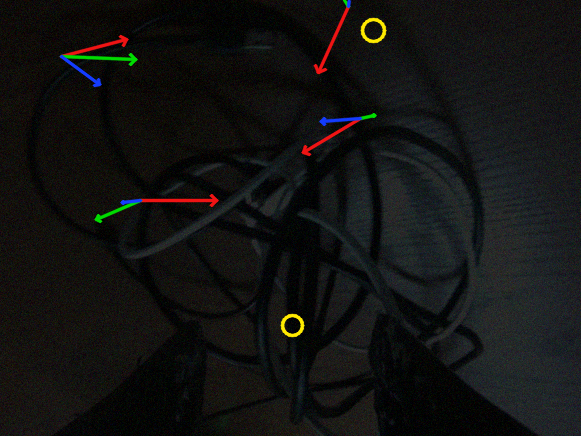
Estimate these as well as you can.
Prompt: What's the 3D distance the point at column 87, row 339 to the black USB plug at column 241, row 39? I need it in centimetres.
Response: 33.0

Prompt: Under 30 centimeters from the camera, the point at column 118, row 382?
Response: No

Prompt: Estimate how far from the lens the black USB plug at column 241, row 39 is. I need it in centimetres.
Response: 18.0

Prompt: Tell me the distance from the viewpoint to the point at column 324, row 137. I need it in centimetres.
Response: 19.7

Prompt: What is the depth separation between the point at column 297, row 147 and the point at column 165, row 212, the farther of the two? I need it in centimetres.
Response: 6.4

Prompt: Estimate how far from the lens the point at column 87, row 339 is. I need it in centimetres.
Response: 37.5

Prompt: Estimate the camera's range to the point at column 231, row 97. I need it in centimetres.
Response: 19.9

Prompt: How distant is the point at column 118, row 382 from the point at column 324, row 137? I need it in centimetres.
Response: 36.0

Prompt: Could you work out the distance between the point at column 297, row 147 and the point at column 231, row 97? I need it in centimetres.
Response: 4.4

